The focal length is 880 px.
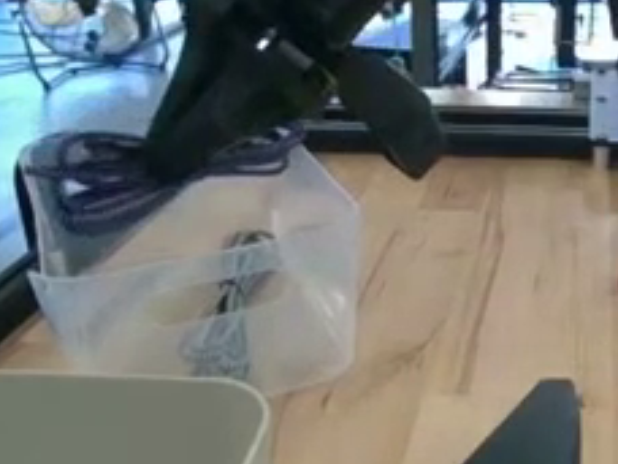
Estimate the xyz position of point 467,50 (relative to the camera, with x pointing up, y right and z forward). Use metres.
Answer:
(0.615, 0.540, 2.964)

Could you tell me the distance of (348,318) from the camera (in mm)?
427

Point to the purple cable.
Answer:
[96, 183]

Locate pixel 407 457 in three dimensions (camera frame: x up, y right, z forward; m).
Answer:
(-0.096, 0.043, 0.373)

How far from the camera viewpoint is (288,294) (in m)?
0.41

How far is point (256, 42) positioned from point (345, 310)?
0.13 m

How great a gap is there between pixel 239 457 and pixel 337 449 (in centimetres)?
9.4

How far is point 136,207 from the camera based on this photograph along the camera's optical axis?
41.8 cm

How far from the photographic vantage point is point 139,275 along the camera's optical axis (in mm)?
383

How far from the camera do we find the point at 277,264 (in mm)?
396

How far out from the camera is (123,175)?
417 mm

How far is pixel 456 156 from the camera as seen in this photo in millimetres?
707

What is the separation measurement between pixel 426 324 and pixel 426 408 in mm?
78

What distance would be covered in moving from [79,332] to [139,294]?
2.9cm

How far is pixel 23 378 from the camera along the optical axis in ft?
1.04
